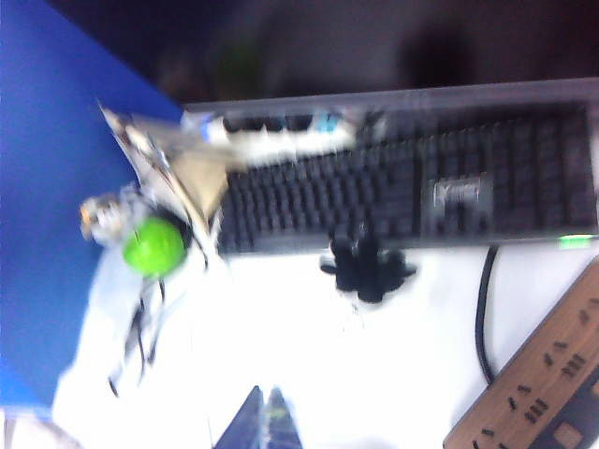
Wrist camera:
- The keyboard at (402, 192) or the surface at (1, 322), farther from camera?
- the surface at (1, 322)
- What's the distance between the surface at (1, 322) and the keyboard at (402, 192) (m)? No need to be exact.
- approx. 0.58 m
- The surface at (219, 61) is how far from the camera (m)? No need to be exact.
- approx. 0.39 m
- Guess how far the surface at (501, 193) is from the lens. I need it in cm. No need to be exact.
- approx. 38 cm
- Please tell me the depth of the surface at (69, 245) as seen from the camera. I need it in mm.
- approx. 661 mm
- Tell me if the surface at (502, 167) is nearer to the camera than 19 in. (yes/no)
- yes
